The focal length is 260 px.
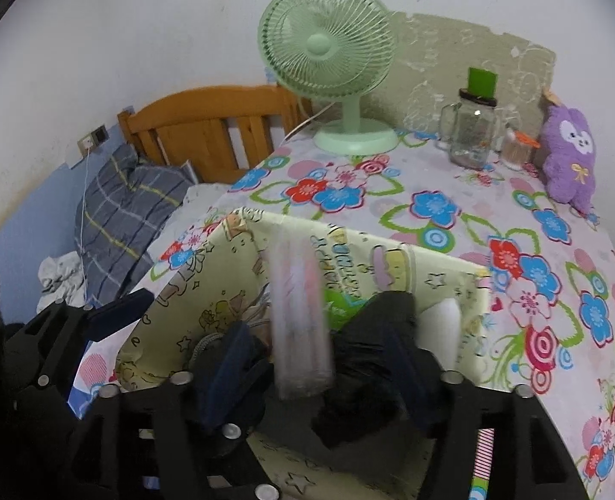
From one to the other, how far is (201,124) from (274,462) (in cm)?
90.7

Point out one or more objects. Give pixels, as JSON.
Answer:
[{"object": "clear red-striped pack", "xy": [301, 308]}]

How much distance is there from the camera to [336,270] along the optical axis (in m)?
0.199

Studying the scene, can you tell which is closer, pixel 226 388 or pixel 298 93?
pixel 226 388

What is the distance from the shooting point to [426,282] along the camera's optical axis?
16.4cm

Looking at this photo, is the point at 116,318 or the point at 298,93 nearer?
the point at 116,318

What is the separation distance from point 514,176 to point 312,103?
0.502 meters

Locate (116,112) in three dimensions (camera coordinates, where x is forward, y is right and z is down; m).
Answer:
(0.923, -0.957, -0.690)

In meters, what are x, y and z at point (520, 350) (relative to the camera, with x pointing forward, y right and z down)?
(0.180, 0.207, 0.096)

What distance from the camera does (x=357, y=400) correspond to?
112mm

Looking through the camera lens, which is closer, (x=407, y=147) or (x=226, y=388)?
(x=226, y=388)

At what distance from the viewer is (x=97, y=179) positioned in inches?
33.37

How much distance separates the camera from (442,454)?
42mm

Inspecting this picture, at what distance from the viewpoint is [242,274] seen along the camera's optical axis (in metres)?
0.225

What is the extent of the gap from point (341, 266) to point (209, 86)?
760 mm

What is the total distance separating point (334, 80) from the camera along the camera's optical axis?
1.120 feet

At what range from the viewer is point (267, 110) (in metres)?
0.626

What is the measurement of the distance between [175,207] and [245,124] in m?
0.344
